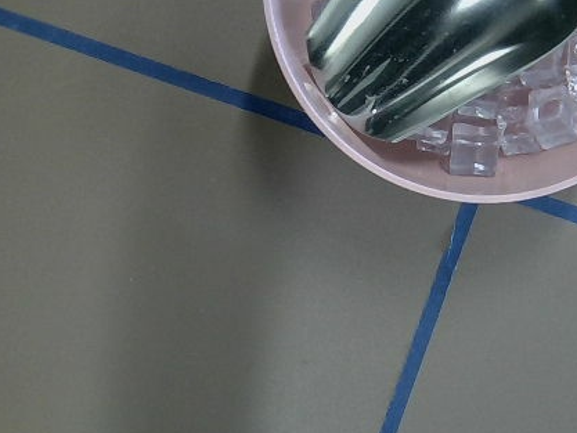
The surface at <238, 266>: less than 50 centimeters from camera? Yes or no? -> Yes
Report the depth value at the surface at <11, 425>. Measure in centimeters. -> 41.4 centimeters
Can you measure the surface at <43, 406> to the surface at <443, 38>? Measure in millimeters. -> 323 millimeters
